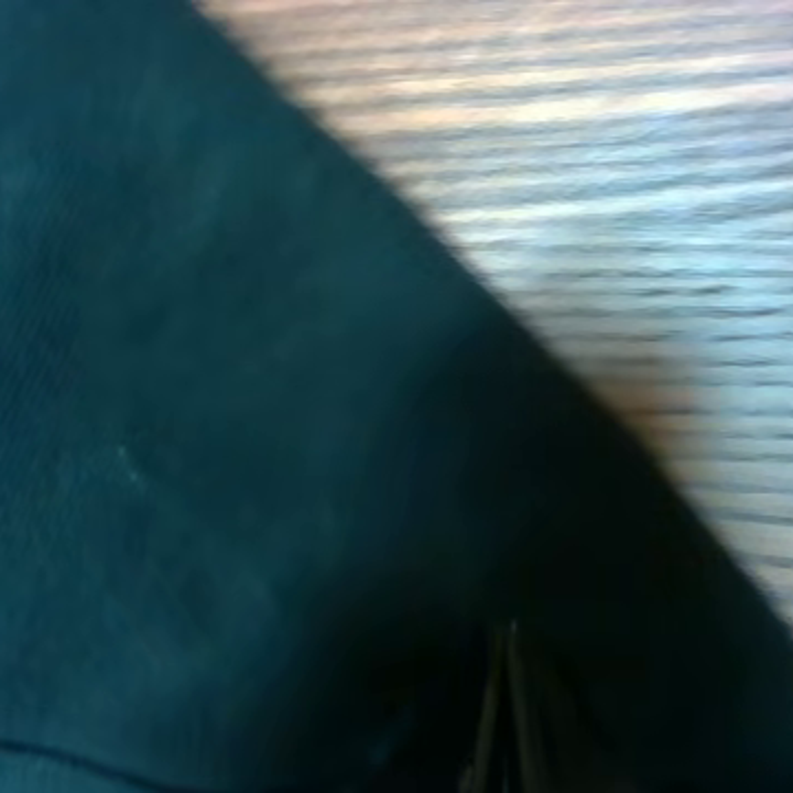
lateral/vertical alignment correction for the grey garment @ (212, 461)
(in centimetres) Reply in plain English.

Needs 4.6 cm left and 1.4 cm up to point at the grey garment.

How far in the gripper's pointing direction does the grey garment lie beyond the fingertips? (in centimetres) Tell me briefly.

2.7 cm or so.

